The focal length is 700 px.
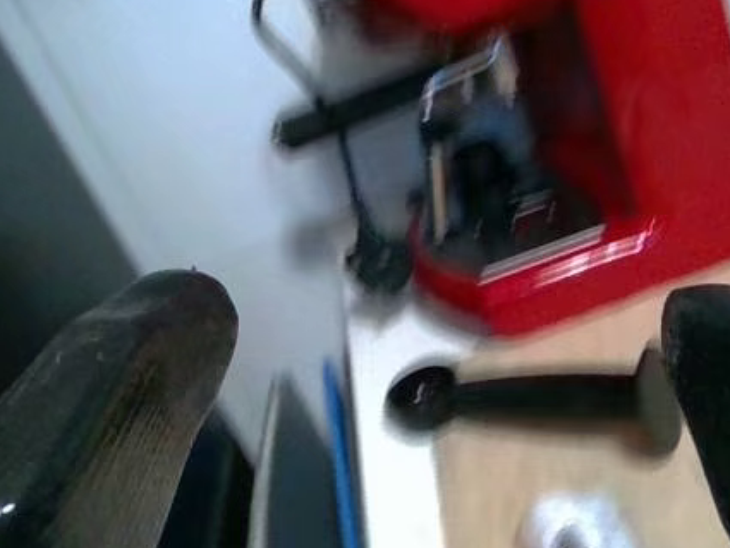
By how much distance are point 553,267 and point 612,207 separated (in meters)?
0.060

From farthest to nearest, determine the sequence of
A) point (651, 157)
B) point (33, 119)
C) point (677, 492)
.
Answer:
point (33, 119) > point (651, 157) > point (677, 492)

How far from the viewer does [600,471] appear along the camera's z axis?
31.7 cm

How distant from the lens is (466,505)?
0.333 m

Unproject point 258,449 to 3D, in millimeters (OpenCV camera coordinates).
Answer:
(-89, 147, 598)

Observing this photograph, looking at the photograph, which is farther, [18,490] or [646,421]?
[646,421]

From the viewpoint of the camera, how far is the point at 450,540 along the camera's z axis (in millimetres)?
319

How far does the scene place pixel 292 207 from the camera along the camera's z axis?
612 mm

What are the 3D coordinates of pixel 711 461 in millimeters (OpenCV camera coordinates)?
(44, 24, 89)

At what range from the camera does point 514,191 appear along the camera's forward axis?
0.522 meters

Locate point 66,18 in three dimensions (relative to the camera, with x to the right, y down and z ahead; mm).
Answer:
(-241, -207, 563)

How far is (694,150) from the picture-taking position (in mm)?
386

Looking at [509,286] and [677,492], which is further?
[509,286]

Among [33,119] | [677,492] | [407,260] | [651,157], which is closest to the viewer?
[677,492]

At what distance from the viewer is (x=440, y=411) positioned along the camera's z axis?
38.3 cm

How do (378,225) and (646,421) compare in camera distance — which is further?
(378,225)

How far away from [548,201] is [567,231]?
0.154 feet

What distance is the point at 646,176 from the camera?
0.392 m

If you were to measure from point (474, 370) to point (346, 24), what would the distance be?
0.217 m

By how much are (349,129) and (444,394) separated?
0.189 m

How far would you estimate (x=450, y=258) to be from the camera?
47.0 centimetres

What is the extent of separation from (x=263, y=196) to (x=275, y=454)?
8.47 inches

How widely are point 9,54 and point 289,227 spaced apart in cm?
26.9
